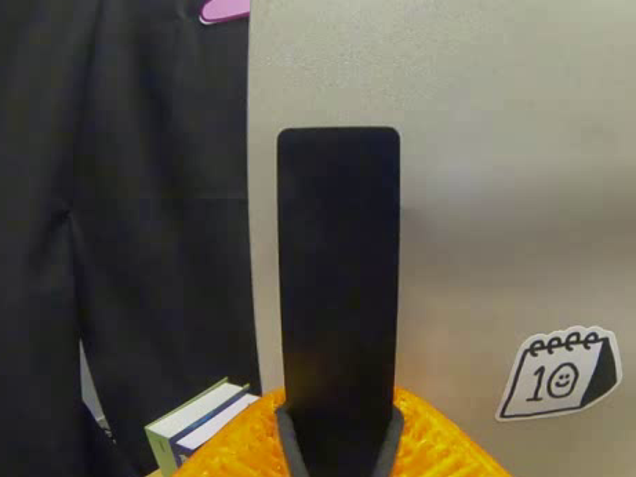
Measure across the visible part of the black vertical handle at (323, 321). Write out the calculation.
Real size ~ 3.1 cm
Opposite edges: (282, 321), (396, 321)
Size in pixels = 396 - 282 = 114 px
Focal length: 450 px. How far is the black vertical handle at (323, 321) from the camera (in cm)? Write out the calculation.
Distance = focal length * real size / size in pixels = 450 * 3.1 / 114 = 12.2 cm
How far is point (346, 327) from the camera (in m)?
0.117
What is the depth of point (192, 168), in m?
0.822
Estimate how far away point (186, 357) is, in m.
0.841
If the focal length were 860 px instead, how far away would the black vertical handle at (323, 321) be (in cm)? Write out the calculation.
Distance = focal length * real size / size in pixels = 860 * 3.1 / 114 = 23.4 cm
